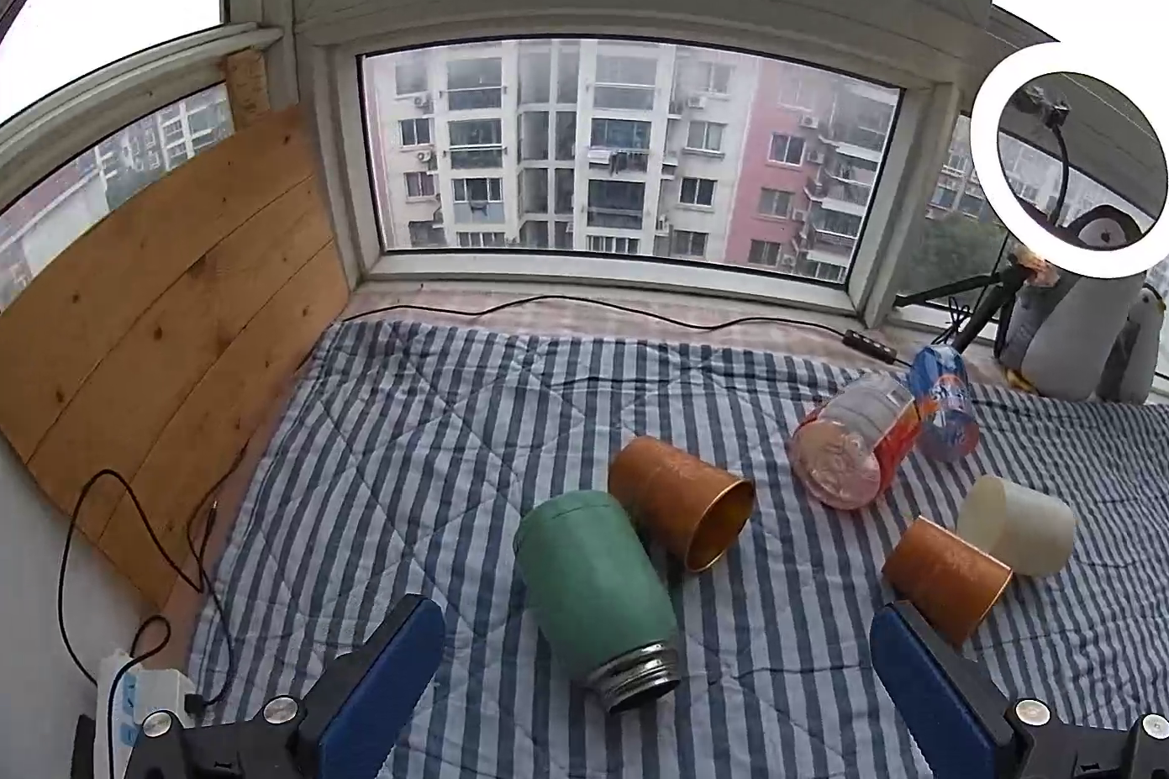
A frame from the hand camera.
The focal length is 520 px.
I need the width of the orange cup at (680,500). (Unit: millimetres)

Approx. 65 millimetres.

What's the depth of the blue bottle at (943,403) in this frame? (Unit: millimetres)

Approx. 428 millimetres.

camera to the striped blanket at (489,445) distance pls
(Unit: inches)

Approx. 16.1 inches.

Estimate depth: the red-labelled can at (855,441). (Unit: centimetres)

Approx. 35.4 centimetres.

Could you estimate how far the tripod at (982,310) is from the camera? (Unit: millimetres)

Approx. 503 millimetres.

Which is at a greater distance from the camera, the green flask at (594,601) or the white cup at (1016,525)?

The white cup.

